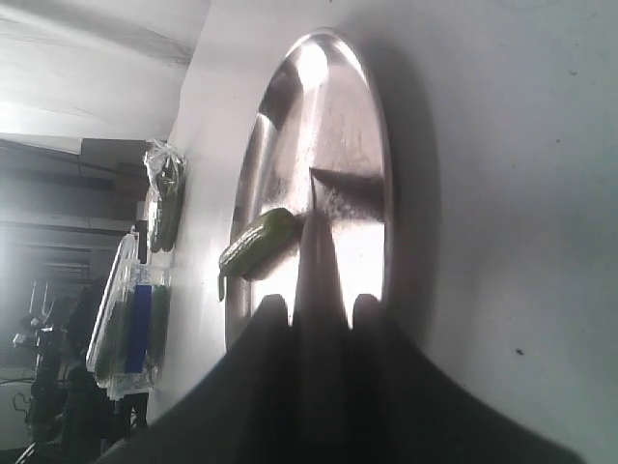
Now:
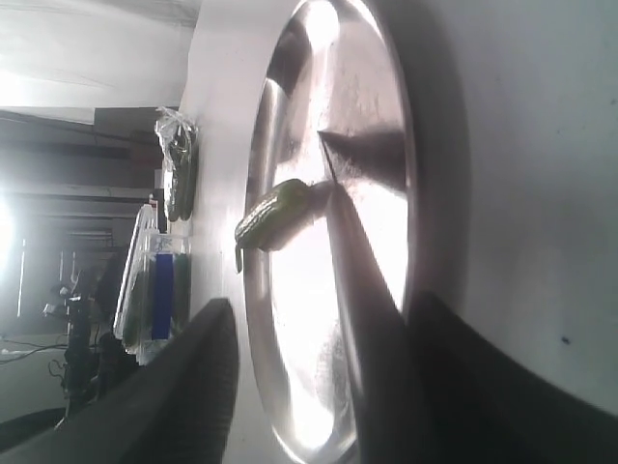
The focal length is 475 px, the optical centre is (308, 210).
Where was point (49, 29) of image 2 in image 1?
[45, 60]
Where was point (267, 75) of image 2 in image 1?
[259, 111]
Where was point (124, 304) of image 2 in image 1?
[99, 334]
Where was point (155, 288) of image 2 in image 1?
[132, 319]
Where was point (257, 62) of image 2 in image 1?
[249, 99]
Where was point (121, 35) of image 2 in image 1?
[115, 69]
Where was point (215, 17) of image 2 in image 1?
[210, 57]
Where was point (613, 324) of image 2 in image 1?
[558, 334]
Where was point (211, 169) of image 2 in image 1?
[197, 201]
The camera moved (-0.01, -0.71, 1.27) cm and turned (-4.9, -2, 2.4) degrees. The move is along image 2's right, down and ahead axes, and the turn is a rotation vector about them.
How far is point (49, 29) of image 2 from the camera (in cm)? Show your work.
In image 1: (45, 60)
Lens distortion: small
Corrected for the turn = (45, 60) rotated by (4.9, 2, -2.4) degrees = (52, 28)
Disparity in x = 52 - 49 = 3 px, too small to triangulate
Depth ~ 123.1 cm
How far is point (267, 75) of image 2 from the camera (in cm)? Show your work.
In image 1: (259, 111)
Lens distortion: small
Corrected for the turn = (259, 111) rotated by (4.9, 2, -2.4) degrees = (270, 70)
Disparity in y = 70 - 75 = -5 px, too small to triangulate
Depth ~ 35.1 cm
